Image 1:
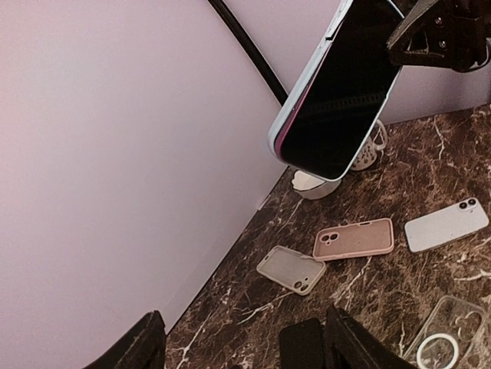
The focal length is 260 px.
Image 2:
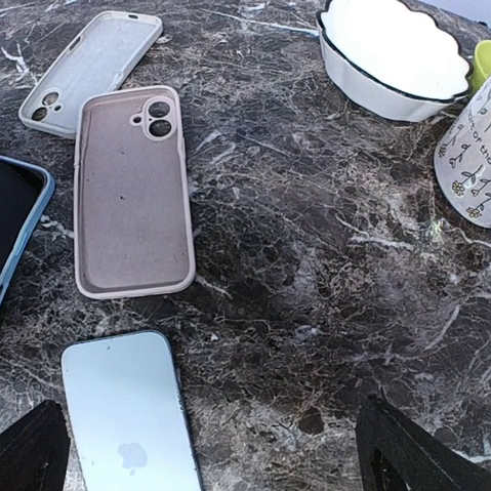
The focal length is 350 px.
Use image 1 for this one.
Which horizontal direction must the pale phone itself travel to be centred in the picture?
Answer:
left
